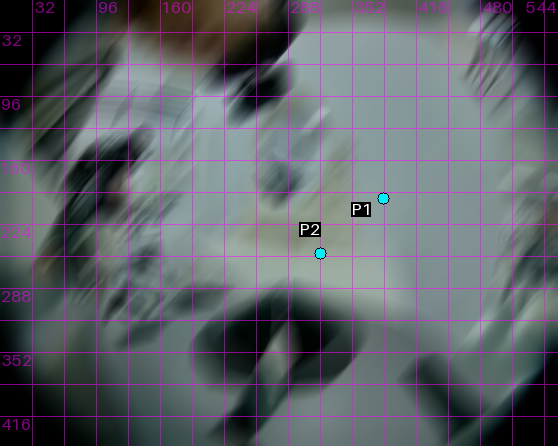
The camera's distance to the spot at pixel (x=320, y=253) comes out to 444 mm.
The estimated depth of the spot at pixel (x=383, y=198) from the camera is 422 mm.
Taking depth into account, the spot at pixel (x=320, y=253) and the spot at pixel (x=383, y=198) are 318 mm apart.
